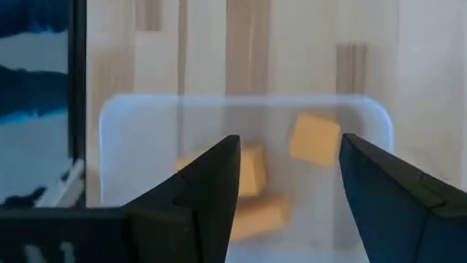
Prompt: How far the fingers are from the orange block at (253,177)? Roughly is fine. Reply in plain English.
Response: The Euclidean distance from the gripper fingertips to the orange block at (253,177) is 0.11 m.

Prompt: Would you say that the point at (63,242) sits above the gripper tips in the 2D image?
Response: No.

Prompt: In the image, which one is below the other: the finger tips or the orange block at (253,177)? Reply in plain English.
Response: In the image, the orange block at (253,177) is below the finger tips.

